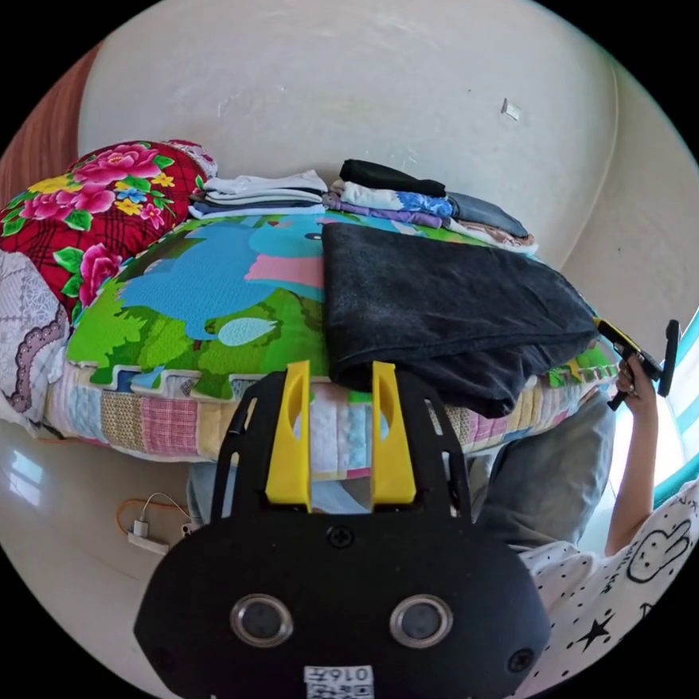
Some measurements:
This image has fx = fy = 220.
which one is more distant pixel (458, 327) or pixel (393, 486)
Reply in plain English. Answer: It would be pixel (458, 327).
Pixel (509, 504) nearer to the lens than pixel (300, 314)? Answer: Nope
Okay, pixel (491, 185) versus pixel (479, 354): which one's closer to the camera? Reply in plain English. Answer: It's pixel (479, 354).
Report the depth value at pixel (521, 381). Reply in plain English. Answer: That's 24.3cm.
